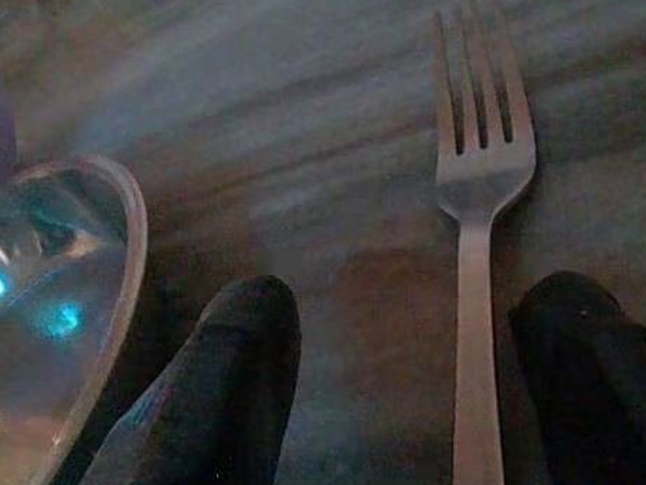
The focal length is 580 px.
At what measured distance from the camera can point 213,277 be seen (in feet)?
0.557

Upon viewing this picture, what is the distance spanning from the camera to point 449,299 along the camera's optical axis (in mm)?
121

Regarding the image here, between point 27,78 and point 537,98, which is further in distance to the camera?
point 27,78

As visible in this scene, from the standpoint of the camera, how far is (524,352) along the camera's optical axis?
93mm

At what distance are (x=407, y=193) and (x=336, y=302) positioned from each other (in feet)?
0.114

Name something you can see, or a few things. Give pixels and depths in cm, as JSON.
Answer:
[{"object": "fork", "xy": [479, 291], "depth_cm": 11.4}]

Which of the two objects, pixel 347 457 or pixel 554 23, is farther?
pixel 554 23

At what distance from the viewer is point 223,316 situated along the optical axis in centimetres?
8.2

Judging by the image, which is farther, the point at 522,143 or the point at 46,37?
the point at 46,37

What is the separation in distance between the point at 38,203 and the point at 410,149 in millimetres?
120

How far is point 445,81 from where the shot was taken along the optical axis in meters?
0.165

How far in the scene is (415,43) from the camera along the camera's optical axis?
0.624 feet

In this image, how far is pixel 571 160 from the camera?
12.8 centimetres

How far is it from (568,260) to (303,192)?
0.084 meters

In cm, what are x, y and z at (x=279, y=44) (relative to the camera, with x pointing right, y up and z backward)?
(-1.7, 8.1, -24.3)

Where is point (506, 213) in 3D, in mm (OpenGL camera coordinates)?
(41, 7, -126)

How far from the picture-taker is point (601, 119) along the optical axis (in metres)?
0.130
